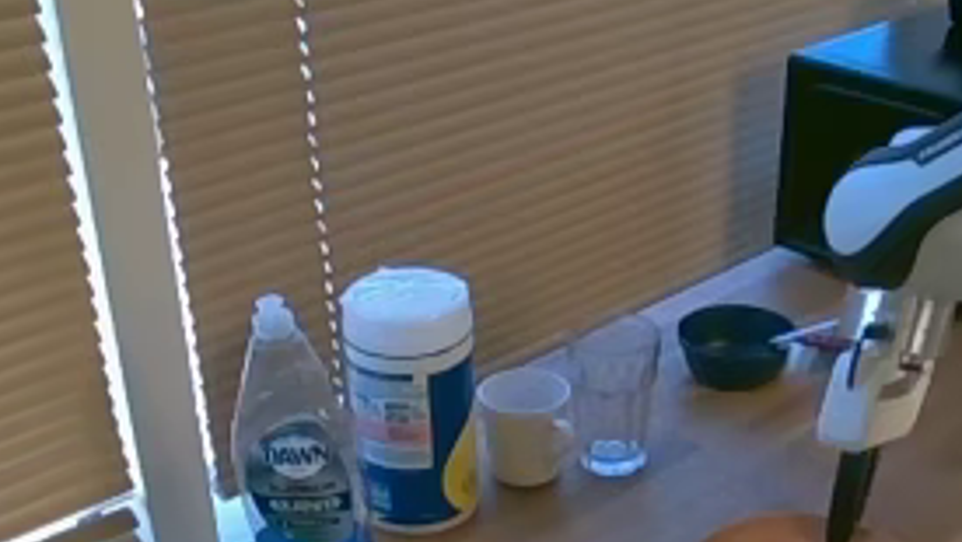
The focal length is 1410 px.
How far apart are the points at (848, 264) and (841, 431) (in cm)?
13.8
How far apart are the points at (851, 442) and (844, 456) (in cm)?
7.7
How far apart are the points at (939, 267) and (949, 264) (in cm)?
0.8
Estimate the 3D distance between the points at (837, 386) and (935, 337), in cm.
10.4
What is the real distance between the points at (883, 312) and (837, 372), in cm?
7.1
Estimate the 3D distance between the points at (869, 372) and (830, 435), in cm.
5.6
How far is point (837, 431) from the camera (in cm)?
107.7
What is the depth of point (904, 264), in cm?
99.0
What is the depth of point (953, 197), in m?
0.930
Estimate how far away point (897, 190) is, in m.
0.968
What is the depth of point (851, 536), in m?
1.170
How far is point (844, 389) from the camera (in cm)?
107.4
